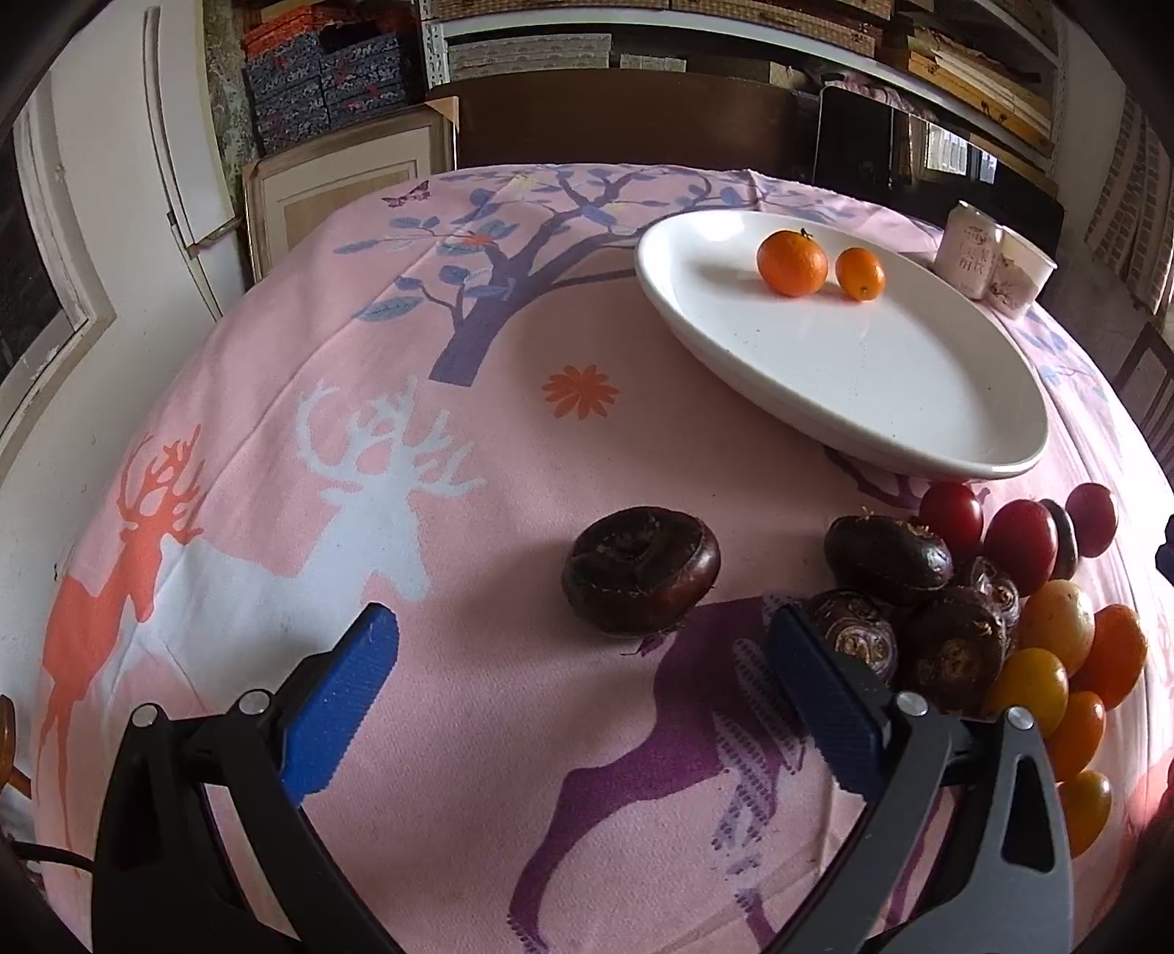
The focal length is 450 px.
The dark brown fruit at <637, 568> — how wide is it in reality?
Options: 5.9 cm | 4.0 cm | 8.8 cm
4.0 cm
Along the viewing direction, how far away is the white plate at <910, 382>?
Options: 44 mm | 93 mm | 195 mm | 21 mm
195 mm
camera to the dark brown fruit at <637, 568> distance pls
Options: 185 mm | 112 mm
112 mm
